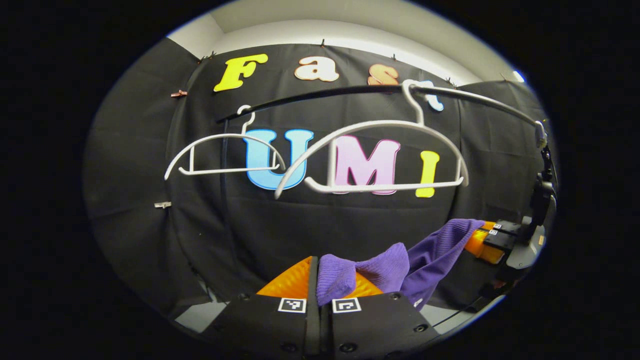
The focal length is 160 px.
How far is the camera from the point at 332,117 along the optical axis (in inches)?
27.82

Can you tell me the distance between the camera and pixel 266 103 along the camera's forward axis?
285 mm

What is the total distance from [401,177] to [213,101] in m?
1.134

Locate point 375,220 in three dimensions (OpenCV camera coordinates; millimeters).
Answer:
(287, 222, 780)

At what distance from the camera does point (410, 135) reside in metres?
0.740

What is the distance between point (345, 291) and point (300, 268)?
0.048 m

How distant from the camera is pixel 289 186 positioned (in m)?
0.724

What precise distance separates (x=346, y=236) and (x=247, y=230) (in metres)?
0.517

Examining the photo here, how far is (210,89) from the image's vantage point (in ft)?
1.955

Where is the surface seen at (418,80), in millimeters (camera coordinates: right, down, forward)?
(668, -795, 717)

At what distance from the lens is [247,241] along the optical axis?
73.7 centimetres

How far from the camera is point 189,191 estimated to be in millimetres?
672

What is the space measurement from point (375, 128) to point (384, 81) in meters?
0.384

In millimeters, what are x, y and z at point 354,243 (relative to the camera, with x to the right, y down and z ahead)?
(182, 366, 792)

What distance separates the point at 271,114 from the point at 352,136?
409 millimetres

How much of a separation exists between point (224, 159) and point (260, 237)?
0.506m

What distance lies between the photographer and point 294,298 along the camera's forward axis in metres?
0.070

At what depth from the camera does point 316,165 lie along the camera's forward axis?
0.728 metres
